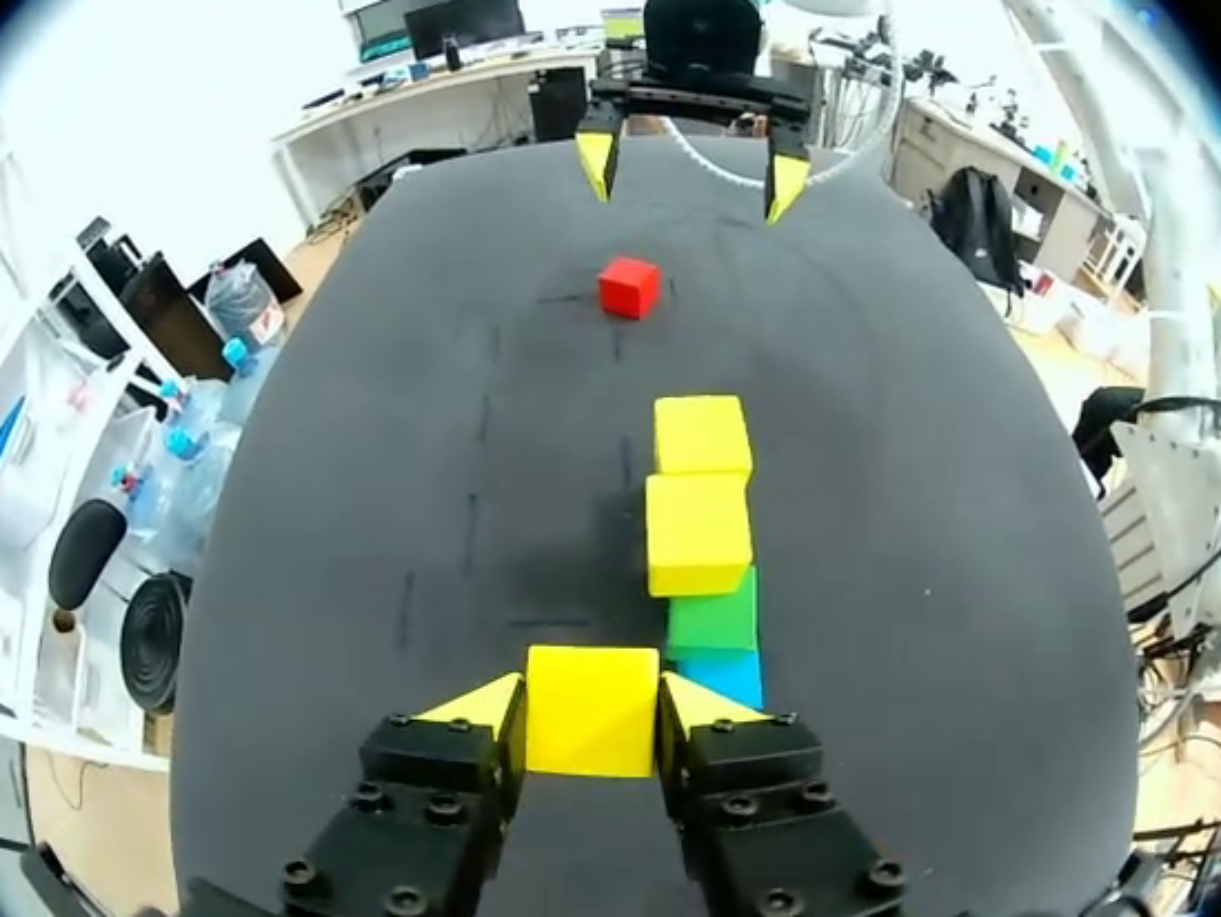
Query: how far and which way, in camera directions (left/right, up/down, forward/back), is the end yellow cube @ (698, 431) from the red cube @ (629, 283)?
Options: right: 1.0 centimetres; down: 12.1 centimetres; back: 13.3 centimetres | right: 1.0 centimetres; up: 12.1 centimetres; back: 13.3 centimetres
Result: right: 1.0 centimetres; down: 12.1 centimetres; back: 13.3 centimetres
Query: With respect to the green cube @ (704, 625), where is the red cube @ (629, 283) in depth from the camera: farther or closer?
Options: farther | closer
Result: farther
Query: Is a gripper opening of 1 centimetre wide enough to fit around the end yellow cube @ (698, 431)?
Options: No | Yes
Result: No
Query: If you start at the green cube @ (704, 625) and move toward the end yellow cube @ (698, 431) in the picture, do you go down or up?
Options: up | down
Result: up
